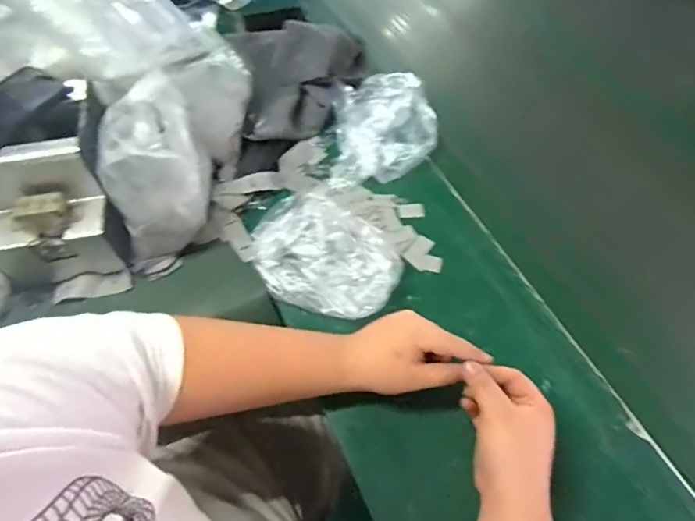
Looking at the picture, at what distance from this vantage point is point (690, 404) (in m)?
1.142

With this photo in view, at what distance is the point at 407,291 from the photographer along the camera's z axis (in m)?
0.560

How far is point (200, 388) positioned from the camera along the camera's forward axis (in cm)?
42.5

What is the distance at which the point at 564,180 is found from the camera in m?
1.379

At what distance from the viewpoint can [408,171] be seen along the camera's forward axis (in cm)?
66.5

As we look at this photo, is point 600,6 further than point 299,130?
Yes

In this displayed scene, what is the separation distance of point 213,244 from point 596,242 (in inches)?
46.06

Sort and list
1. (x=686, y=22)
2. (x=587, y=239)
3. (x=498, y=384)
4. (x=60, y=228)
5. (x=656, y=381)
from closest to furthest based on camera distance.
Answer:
1. (x=498, y=384)
2. (x=60, y=228)
3. (x=686, y=22)
4. (x=656, y=381)
5. (x=587, y=239)

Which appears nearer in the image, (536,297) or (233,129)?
(536,297)

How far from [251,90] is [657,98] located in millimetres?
1060

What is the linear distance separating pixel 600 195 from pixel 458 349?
1.104m

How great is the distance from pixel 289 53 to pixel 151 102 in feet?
0.924

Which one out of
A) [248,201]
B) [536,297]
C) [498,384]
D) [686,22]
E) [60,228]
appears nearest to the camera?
[498,384]

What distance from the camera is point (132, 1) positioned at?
594 mm

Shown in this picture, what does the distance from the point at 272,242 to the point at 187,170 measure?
12.9 cm

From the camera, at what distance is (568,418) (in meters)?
0.475

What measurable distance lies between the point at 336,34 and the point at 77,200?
453 millimetres

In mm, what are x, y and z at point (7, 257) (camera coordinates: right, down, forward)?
(-375, -3, 509)

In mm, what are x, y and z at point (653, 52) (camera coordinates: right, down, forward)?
(768, -523, 1160)

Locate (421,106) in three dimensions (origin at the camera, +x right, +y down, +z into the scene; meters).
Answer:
(0.107, -0.223, 0.669)

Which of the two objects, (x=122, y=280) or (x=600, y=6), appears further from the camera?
(x=600, y=6)

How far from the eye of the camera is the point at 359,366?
1.473 feet

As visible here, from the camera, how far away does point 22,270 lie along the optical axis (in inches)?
20.68
